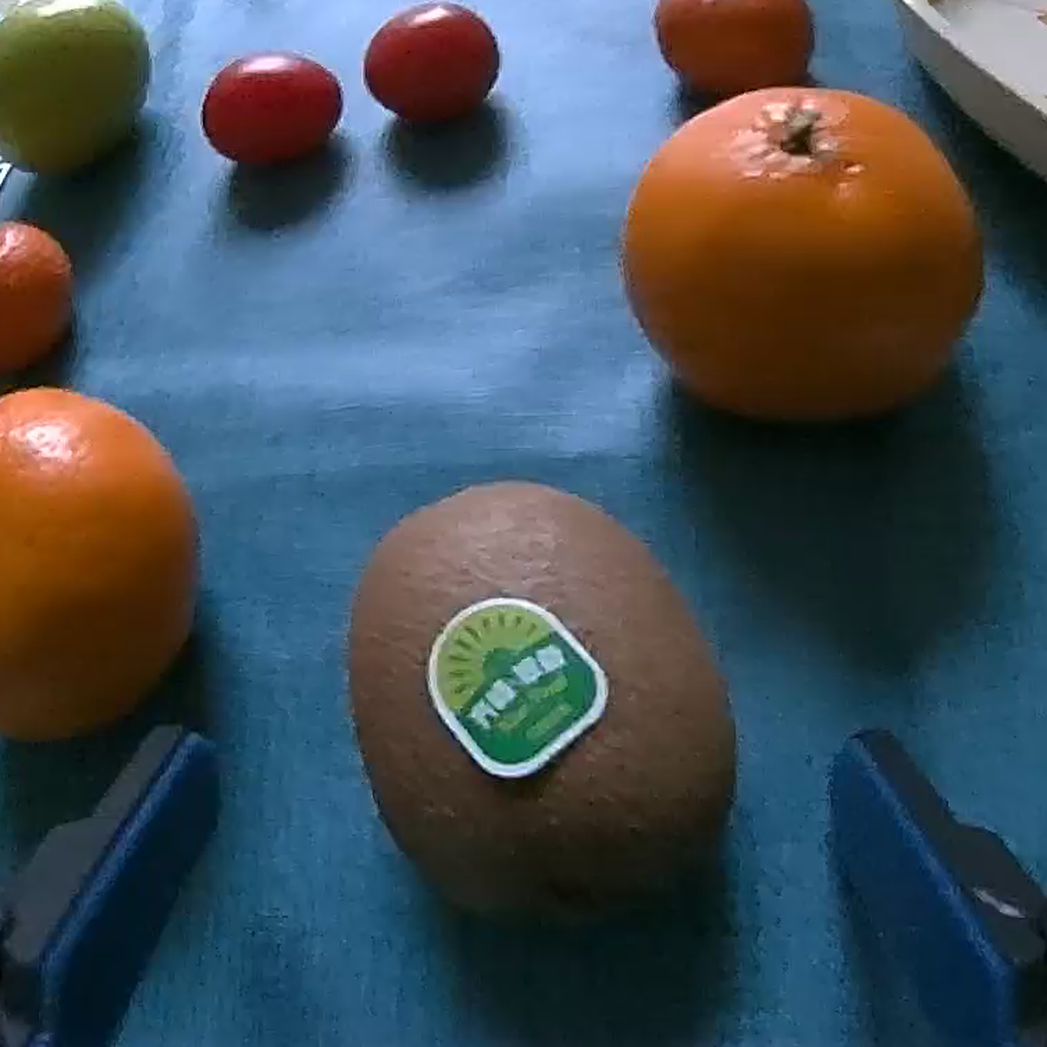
<question>Could a parallel gripper set to 3cm close around the kiwi? True or false?</question>
<answer>false</answer>
<question>How far away from the viewer does the kiwi sit in centimetres?</question>
<answer>9.4</answer>
